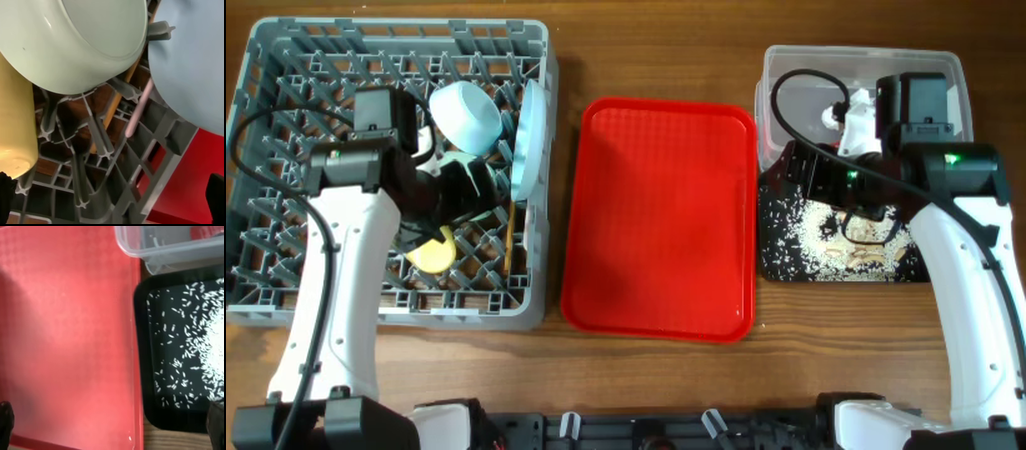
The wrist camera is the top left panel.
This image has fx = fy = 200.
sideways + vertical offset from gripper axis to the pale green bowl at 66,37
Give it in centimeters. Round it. left: 2cm; up: 6cm
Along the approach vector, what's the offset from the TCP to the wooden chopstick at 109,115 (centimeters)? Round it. approximately 13cm
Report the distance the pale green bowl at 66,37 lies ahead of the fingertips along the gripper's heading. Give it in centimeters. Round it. approximately 4cm
